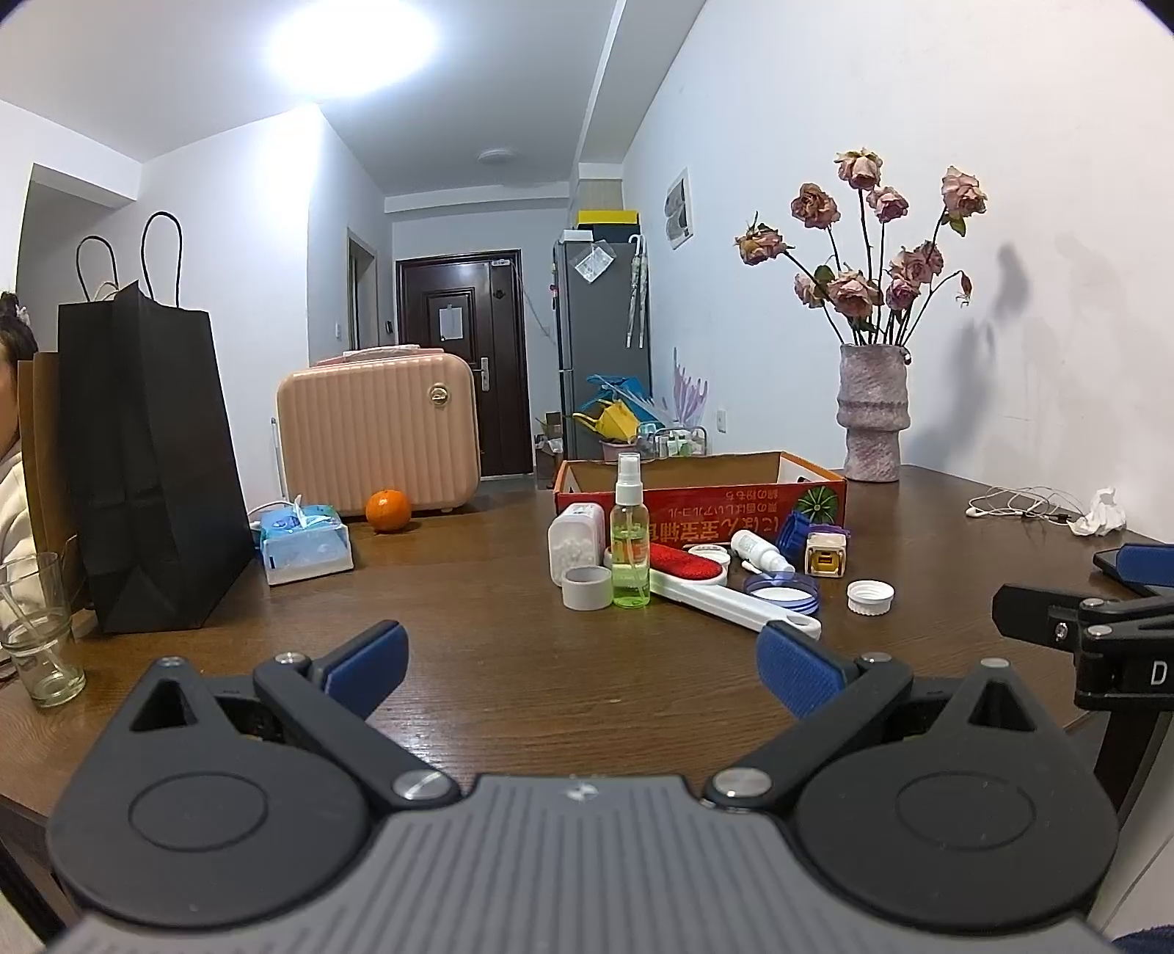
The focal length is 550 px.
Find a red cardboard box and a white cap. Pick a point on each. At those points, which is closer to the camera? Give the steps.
Red cardboard box: pixel (695, 498), depth ~ 57.5 cm
White cap: pixel (629, 492), depth ~ 44.1 cm
Comparison: 44.1 < 57.5
Closer to the camera: white cap
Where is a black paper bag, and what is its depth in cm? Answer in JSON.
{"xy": [152, 478], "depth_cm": 38.0}
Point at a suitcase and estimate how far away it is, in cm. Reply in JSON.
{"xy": [360, 428], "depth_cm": 75.4}
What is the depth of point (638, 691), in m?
0.33
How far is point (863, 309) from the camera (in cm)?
69.1
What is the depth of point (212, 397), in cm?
54.8
